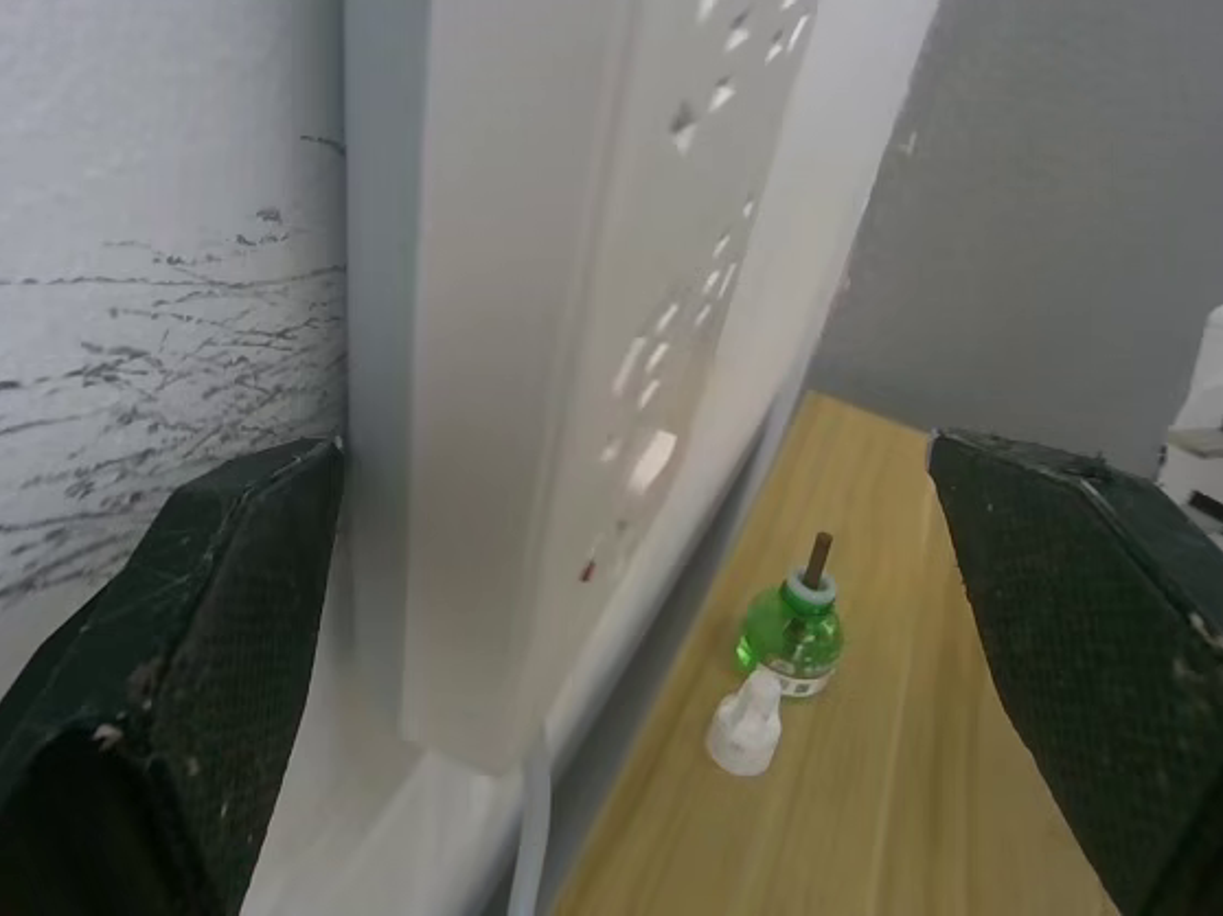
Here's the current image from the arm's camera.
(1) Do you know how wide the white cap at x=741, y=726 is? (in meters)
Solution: 0.024 meters, roughly.
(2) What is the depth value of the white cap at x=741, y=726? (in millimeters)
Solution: The white cap at x=741, y=726 sits about 320 millimeters away.
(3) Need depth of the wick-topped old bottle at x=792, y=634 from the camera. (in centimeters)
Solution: I'd estimate 35.7 centimeters.
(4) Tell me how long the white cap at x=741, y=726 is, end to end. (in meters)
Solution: Looks like 0.039 meters.
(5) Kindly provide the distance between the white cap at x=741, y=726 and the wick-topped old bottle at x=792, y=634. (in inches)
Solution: About 2.0 inches.
